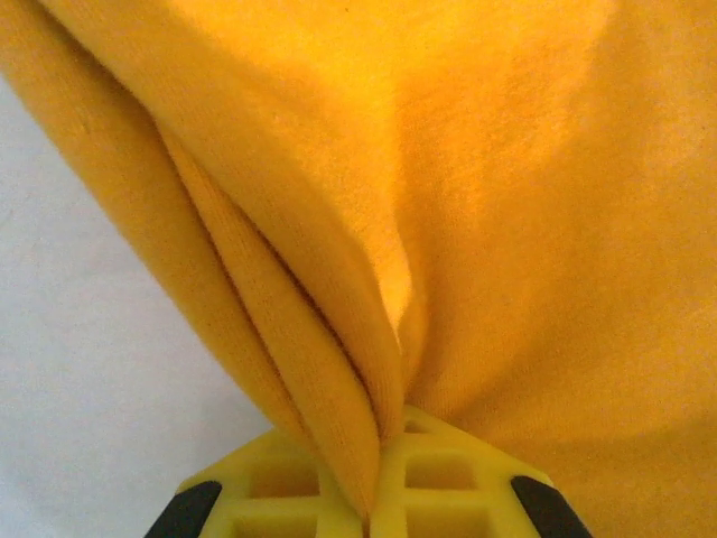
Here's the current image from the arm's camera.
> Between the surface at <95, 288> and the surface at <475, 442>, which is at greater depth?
surface at <95, 288>
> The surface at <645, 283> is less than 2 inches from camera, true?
no
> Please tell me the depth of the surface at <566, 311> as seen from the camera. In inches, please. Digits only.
3.6
